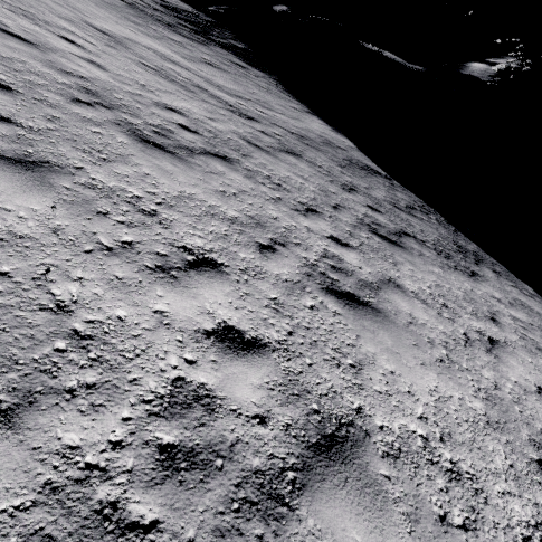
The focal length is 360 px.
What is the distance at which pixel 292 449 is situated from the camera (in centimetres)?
284

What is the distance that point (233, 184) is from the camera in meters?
6.40

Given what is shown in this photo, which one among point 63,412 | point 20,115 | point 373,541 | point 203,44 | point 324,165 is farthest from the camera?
point 203,44

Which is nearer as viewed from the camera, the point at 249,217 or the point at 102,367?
the point at 102,367

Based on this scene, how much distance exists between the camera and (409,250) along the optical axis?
9.20 meters

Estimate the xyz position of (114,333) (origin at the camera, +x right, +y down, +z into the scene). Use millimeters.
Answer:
(-1197, 465, 2683)

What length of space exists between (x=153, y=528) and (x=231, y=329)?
1712mm

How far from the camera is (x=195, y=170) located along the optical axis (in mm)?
5997

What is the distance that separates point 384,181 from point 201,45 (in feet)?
38.4

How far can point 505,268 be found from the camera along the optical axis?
42.8 ft

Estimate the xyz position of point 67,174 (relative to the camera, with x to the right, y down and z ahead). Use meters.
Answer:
(-2.37, -1.13, 3.88)

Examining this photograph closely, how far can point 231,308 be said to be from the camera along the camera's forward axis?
370 centimetres

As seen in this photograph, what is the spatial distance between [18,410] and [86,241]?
169 centimetres

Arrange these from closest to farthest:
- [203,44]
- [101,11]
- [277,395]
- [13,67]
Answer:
[277,395]
[13,67]
[101,11]
[203,44]

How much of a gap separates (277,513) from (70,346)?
67.8 inches

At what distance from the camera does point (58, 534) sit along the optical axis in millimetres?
1724

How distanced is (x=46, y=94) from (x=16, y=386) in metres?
5.14

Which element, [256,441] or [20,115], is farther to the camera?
[20,115]

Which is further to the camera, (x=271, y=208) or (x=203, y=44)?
(x=203, y=44)

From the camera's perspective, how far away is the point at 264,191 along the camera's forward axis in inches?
276

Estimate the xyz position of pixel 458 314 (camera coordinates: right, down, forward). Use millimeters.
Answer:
(3569, 783, 7344)

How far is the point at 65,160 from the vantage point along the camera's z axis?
13.4 feet

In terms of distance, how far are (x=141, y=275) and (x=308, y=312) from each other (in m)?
2.08
